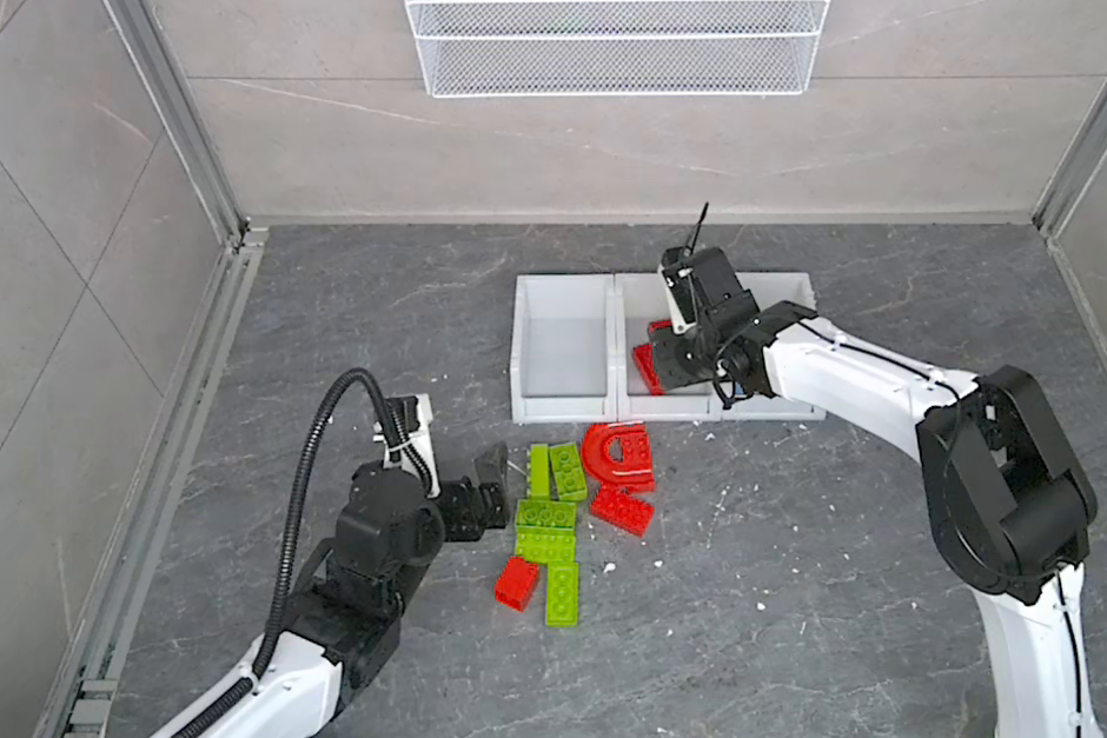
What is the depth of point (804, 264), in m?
1.19
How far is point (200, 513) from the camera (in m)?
0.95
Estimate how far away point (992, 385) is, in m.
0.58
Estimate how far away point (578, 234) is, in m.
1.22
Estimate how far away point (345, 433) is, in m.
1.01
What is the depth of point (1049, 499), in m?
0.57
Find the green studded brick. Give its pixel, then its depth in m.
(537, 545), 0.917 m
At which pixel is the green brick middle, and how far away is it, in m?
(532, 512), 0.931 m
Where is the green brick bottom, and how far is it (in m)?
(562, 583), 0.892 m
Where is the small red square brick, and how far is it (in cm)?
(514, 586), 88.8 cm
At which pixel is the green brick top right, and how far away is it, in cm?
(564, 461), 97.2 cm
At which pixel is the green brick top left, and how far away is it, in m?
(538, 457), 0.962 m
